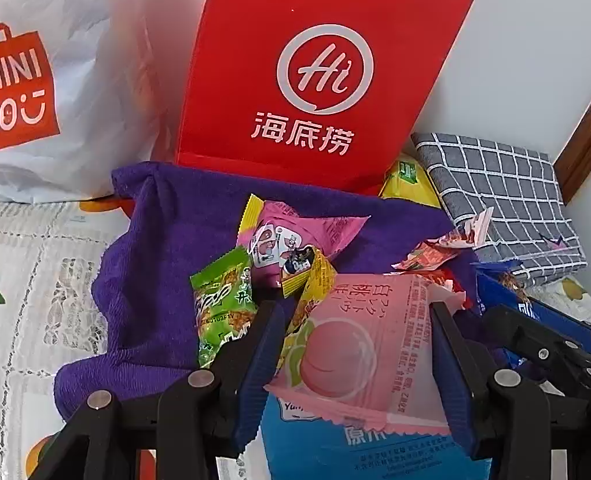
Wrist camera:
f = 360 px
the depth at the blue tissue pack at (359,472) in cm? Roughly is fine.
Roughly 13 cm.
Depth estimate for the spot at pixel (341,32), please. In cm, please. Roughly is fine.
Its depth is about 25 cm.
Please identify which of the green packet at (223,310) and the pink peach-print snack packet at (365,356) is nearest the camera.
the pink peach-print snack packet
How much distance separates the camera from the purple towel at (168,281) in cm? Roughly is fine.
It's about 26 cm away.
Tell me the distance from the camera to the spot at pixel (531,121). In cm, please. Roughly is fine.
Around 49 cm.
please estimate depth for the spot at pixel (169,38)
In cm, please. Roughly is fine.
It's about 32 cm away.
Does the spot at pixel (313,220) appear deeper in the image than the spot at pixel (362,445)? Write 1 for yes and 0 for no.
1
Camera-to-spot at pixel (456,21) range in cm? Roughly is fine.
Roughly 26 cm from the viewpoint.
